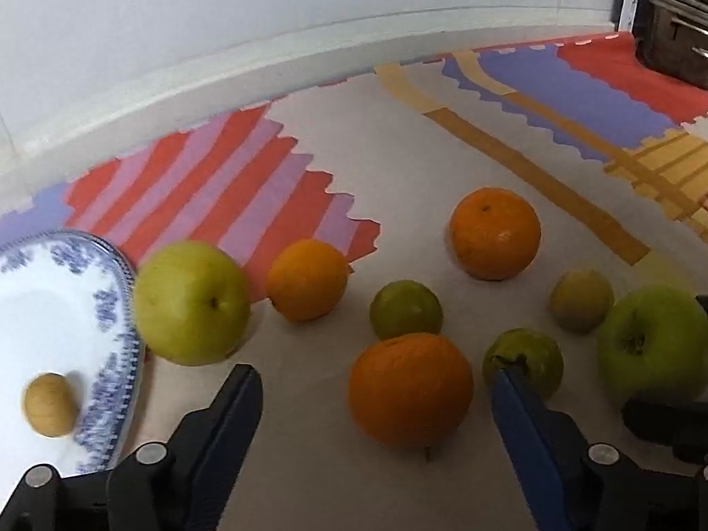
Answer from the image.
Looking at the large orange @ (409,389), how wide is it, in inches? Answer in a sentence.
The width across the large orange @ (409,389) works out to 1.5 in.

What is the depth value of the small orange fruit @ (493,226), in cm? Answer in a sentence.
The range from the camera to the small orange fruit @ (493,226) is 17.1 cm.

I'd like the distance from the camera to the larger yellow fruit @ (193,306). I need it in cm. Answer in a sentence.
From the viewpoint of this photo, the larger yellow fruit @ (193,306) is 13.7 cm away.

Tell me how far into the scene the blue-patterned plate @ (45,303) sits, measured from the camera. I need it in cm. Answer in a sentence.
In this image, the depth of the blue-patterned plate @ (45,303) is roughly 17.8 cm.

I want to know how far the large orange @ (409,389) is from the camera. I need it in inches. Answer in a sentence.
Relative to the camera, the large orange @ (409,389) sits at a depth of 4.6 in.

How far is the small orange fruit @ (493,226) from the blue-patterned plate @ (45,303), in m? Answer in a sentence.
From the small orange fruit @ (493,226) to the blue-patterned plate @ (45,303) it is 0.235 m.

